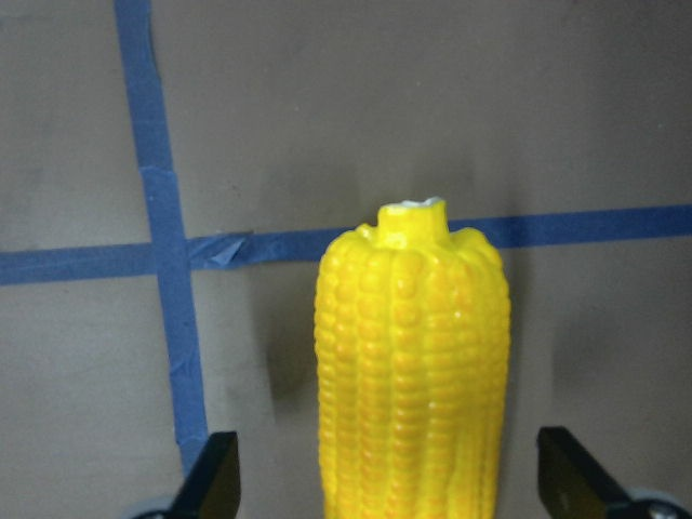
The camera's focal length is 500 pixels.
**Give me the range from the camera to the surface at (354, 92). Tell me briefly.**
The surface at (354, 92) is at a depth of 5.7 in.

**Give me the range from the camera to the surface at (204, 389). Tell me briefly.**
The surface at (204, 389) is at a depth of 6.4 in.

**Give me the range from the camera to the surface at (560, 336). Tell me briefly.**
The surface at (560, 336) is at a depth of 6.6 in.

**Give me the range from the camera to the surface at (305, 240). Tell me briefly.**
The surface at (305, 240) is at a depth of 6.1 in.

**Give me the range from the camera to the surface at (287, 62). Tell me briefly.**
The surface at (287, 62) is at a depth of 5.6 in.

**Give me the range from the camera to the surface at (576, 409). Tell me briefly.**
The surface at (576, 409) is at a depth of 6.8 in.

